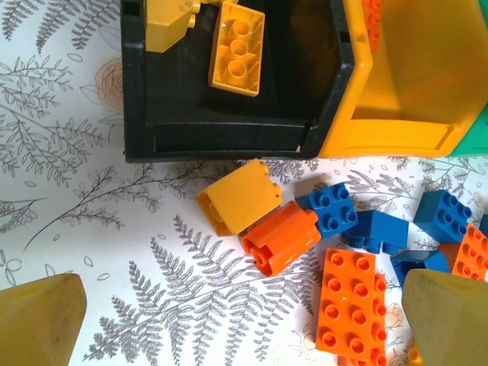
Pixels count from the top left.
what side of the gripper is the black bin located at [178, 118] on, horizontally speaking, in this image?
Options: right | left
left
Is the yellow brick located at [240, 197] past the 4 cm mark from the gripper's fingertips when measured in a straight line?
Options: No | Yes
Yes
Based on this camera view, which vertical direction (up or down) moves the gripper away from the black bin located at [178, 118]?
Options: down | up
down
